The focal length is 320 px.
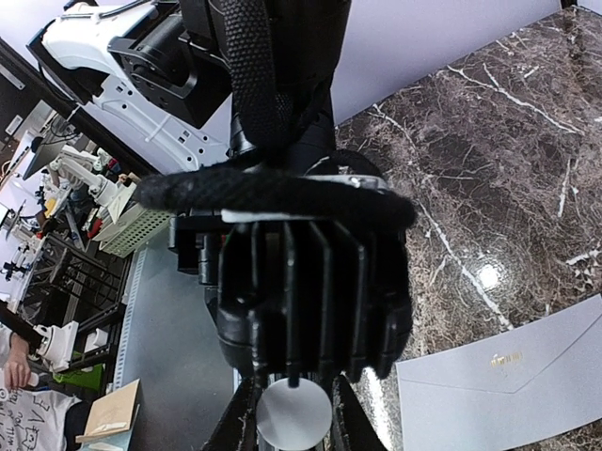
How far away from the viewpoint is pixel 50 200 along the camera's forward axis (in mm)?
2812

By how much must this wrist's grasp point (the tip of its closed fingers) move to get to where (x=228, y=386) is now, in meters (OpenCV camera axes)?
(-0.089, 0.169, 0.308)

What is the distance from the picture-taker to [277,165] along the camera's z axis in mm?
143

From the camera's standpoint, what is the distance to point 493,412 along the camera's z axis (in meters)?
0.214

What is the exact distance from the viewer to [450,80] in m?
0.461

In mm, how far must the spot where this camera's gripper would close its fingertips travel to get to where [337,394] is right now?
19

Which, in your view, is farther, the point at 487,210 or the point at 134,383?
the point at 134,383

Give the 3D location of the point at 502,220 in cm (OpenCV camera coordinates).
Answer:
(23.1, -0.7, 30.3)

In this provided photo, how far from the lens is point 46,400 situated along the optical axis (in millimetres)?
689

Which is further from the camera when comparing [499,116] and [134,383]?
[134,383]

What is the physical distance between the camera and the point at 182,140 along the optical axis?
1.296ft

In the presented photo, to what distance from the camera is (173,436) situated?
1.328ft

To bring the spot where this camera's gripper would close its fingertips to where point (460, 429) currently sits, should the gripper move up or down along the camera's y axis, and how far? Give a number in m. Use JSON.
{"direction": "down", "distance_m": 0.131}

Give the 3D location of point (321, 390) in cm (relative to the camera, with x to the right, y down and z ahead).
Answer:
(0.9, 4.9, 8.8)

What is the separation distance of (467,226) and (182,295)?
498mm

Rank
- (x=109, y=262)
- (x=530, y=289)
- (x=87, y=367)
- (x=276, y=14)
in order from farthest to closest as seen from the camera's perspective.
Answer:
(x=109, y=262) → (x=87, y=367) → (x=530, y=289) → (x=276, y=14)

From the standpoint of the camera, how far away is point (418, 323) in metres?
0.307

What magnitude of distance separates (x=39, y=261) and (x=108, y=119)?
9.119 feet

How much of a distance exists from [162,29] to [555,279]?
38.0 cm

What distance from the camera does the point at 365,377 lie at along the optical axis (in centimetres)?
30.8

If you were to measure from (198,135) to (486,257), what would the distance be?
1.238ft

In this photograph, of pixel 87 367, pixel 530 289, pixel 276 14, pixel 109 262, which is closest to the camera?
pixel 276 14

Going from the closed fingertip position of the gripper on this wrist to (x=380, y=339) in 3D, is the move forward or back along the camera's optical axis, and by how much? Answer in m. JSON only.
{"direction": "back", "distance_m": 0.038}

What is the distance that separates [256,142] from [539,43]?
565mm

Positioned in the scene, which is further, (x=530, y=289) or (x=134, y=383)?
(x=134, y=383)

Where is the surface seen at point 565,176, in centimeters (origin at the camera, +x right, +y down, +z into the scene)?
(31.1, -5.7, 27.2)

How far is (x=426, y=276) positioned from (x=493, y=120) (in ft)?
0.799
